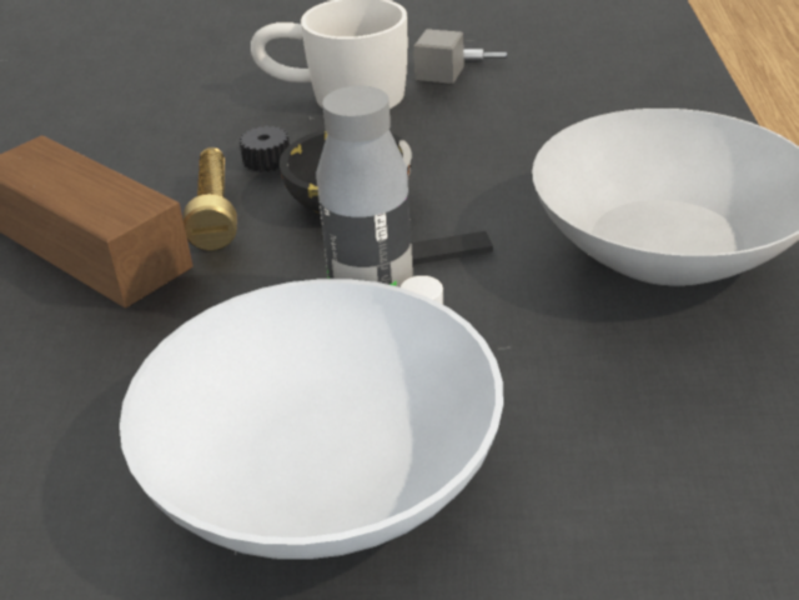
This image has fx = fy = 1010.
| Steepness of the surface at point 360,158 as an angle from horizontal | 70 deg |
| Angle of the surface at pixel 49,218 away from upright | 1 deg |
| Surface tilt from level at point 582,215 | 42 deg |
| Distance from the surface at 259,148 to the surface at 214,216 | 4 in |
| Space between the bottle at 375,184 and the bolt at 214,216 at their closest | 3 in |
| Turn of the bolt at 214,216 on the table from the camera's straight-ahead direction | 5 deg |
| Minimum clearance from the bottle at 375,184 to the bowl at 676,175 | 3 in |
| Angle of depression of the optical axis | 38 deg |
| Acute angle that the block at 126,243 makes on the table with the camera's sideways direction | 41 deg |
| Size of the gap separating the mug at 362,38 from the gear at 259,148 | 2 in |
